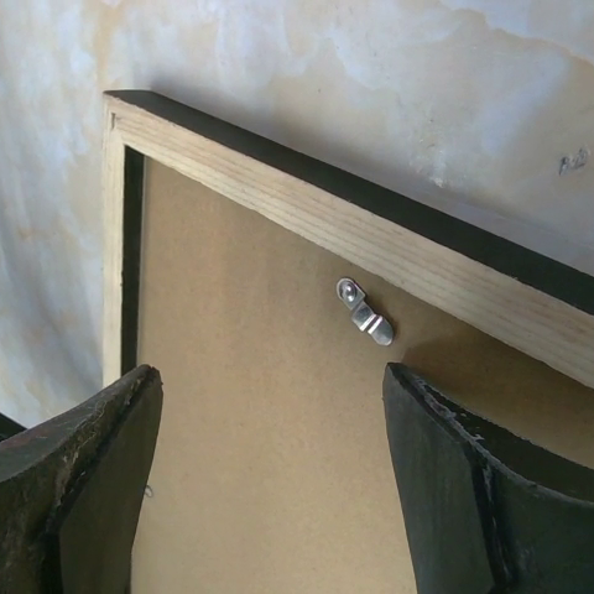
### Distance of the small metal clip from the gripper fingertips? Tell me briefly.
Measured from the fingertips, the small metal clip is 32 mm away.

